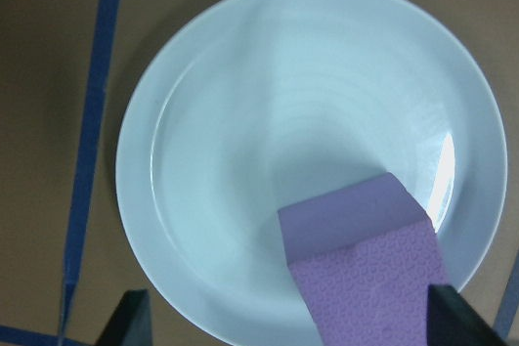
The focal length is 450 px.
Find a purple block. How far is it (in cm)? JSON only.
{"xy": [368, 280], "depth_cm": 18.4}
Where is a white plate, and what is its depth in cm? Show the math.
Location: (221, 143)
Endpoints: (134, 252), (481, 72)
Span in the image = √((481 − 134)² + (252 − 72)²) = 391 px
True span ≈ 19.3 cm
Depth = focal length × true span ÷ span in the image = 450 × 19.3 ÷ 391 = 22.2 cm
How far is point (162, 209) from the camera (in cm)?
23.7
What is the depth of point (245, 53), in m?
0.22
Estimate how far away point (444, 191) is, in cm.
23.6
